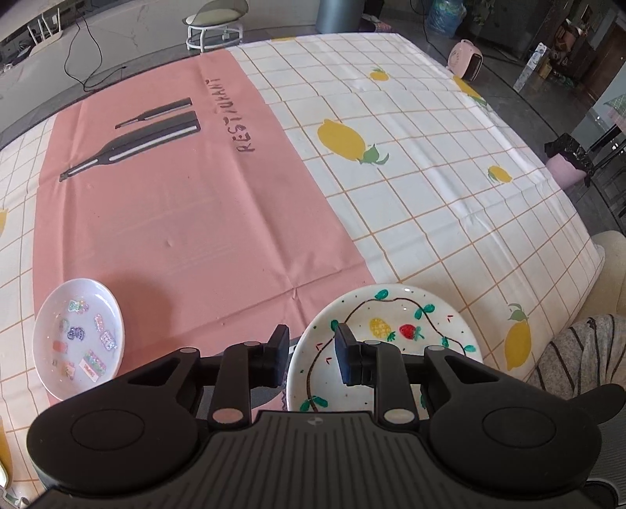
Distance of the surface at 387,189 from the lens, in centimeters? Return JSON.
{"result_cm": 27.3}
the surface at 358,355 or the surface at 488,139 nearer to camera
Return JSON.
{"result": "surface at 358,355"}
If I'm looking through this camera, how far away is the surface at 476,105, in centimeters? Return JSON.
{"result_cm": 39.1}
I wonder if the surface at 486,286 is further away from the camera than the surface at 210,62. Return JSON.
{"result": false}
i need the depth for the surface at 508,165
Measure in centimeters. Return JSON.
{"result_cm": 33.7}
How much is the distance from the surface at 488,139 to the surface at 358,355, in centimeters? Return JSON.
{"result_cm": 41.1}
